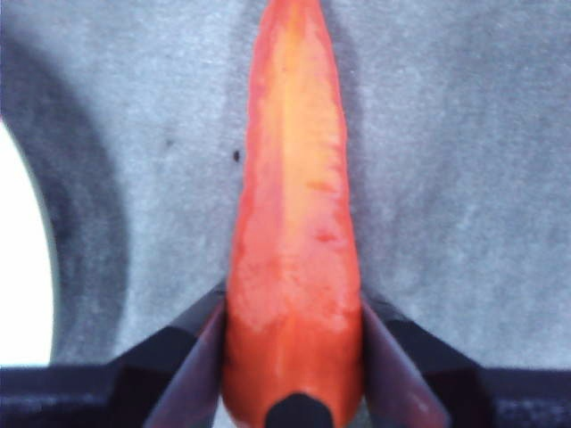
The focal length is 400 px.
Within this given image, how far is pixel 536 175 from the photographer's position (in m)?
0.134

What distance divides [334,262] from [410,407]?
3.6 cm

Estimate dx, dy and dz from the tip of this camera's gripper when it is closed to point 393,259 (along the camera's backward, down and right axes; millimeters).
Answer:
(-3, -10, 34)

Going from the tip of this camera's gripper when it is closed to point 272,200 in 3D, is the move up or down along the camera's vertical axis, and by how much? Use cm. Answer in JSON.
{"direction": "up", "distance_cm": 2.9}

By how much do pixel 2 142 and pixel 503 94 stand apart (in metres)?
0.158

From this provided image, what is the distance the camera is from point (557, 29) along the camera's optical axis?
0.134 meters

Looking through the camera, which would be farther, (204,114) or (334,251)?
(204,114)

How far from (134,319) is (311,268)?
47mm

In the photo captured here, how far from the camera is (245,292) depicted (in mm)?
101

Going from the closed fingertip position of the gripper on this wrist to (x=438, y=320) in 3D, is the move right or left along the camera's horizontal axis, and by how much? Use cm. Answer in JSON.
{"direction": "right", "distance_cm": 4.1}

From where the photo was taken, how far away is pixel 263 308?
97 mm

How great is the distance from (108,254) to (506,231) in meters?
0.137

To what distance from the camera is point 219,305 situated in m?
0.105

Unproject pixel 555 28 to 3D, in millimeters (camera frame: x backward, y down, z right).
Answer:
(-134, -62, 88)

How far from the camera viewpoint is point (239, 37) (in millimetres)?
143

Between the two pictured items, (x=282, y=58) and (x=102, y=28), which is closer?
(x=282, y=58)

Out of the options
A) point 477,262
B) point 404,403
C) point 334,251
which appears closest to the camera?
point 404,403

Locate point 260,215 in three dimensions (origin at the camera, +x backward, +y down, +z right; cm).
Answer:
(-10.4, 0.1, -0.8)

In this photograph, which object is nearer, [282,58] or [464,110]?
[282,58]

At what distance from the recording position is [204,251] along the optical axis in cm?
14.2

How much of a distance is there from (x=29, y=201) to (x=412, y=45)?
0.132 m

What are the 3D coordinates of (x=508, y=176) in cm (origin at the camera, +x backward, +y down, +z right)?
(-13.4, -1.2, 7.2)

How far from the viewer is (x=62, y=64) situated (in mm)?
148

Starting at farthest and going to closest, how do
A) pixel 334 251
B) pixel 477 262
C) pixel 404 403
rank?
1. pixel 477 262
2. pixel 334 251
3. pixel 404 403

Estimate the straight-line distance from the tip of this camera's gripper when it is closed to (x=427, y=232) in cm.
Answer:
5.0

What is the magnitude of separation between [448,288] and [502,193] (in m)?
0.036

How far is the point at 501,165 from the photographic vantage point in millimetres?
135
